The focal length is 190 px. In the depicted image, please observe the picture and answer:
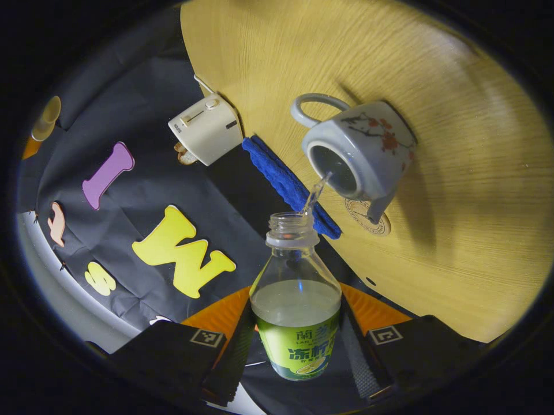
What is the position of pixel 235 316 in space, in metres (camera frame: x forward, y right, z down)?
(0.085, -0.025, 0.069)

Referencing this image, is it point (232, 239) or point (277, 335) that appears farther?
point (232, 239)

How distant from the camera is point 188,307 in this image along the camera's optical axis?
625 millimetres

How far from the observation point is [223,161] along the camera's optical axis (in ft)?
1.918

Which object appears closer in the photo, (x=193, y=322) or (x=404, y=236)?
(x=193, y=322)

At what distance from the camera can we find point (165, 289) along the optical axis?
594 millimetres

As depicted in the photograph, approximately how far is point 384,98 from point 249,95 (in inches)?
9.78

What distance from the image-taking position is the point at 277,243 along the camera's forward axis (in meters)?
0.100

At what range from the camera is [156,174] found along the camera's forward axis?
53.5cm

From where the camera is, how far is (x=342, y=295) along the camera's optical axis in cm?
10.5

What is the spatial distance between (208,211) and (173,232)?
0.160 metres

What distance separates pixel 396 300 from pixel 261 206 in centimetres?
55.9

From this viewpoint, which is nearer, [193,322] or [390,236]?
[193,322]

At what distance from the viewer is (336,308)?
0.092 m

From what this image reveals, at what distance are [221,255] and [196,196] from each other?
240 millimetres

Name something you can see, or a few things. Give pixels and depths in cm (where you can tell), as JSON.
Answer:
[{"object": "wooden worktop", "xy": [472, 173]}, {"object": "round coaster", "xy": [358, 211]}, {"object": "white toaster", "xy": [206, 127], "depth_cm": 35.9}, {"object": "lidless teapot", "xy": [359, 153]}, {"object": "blue cloth", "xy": [285, 185], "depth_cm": 41.6}, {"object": "water bottle", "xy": [297, 300]}]

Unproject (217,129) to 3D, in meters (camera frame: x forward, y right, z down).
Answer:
(0.377, -0.141, -0.204)

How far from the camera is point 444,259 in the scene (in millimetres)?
132
